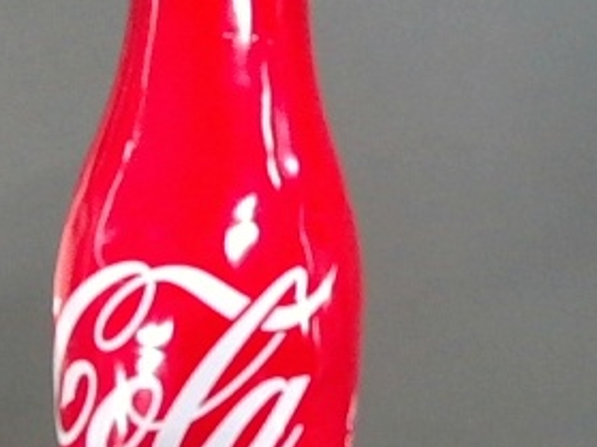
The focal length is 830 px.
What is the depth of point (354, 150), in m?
0.502
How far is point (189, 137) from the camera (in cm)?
11.8
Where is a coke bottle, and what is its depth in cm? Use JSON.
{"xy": [206, 289], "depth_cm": 11.4}
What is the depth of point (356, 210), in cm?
51.2
